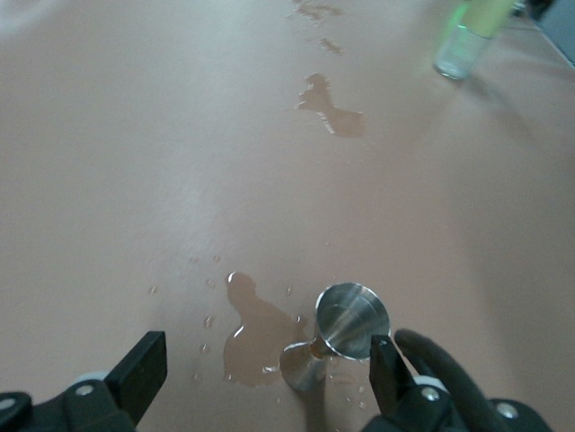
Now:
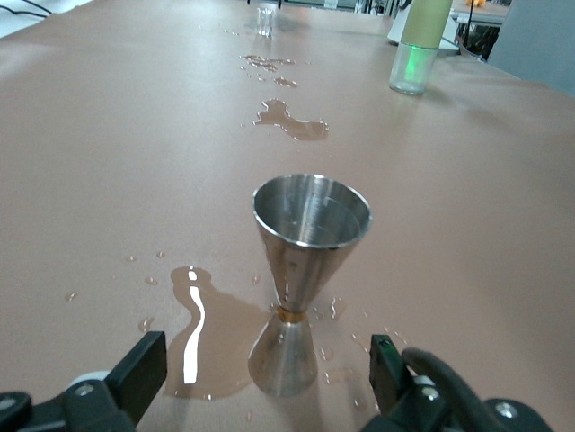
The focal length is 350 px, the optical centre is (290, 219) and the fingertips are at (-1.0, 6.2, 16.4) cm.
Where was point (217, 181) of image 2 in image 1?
[261, 181]
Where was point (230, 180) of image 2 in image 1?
[273, 182]
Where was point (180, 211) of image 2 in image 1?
[232, 214]
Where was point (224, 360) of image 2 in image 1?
[262, 357]
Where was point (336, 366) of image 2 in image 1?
[340, 371]
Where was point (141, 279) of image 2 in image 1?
[203, 280]
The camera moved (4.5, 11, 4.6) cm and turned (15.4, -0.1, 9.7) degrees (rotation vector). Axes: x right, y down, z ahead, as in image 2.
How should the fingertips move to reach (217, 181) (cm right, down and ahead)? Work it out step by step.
Match in image 1: (261, 181)
Lens distortion: small
With the camera's turn undone = (261, 181) rotated by (-15.4, 0.1, -9.7) degrees = (263, 281)
Parallax in y = 281 - 181 = 100 px
Pixels from centre = 281 - 219 = 62 px
Depth = (focal length * move down - pixels from centre * move ahead) / parallax = (350 * 11 - 62 * 4.6) / 100 = (3850 - 285.2) / 100 = 3564.8 / 100 = 35.6 cm
Right of the camera = (x - centre x) * depth / focal length = (217 - 290) * 35.6 / 350 = -7.4 cm
Down from the camera = (y - centre y) * depth / focal length = (181 - 219) * 35.6 / 350 = -3.9 cm
From the fingertips = (right, down, depth) - fingertips = (-7.4, -3.9, 35.6) - (-1.0, 6.2, 16.4) = (-6.4, -10.1, 19.2) cm
Would closing now pinch that exact spot? no
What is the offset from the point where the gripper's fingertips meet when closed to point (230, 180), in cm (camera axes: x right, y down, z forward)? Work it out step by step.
Match in image 1: (273, 182)
Lens distortion: small
With the camera's turn undone = (273, 182) rotated by (-15.4, 0.1, -9.7) degrees = (275, 280)
Parallax in y = 280 - 180 = 100 px
Pixels from centre = 280 - 219 = 61 px
Depth = (focal length * move down - pixels from centre * move ahead) / parallax = (350 * 11 - 61 * 4.6) / 100 = (3850 - 280.6) / 100 = 3569.4 / 100 = 35.7 cm
Right of the camera = (x - centre x) * depth / focal length = (230 - 290) * 35.7 / 350 = -6.1 cm
Down from the camera = (y - centre y) * depth / focal length = (180 - 219) * 35.7 / 350 = -4.0 cm
From the fingertips = (right, down, depth) - fingertips = (-6.1, -4.0, 35.7) - (-1.0, 6.2, 16.4) = (-5.1, -10.2, 19.3) cm
Would closing now pinch that exact spot? no
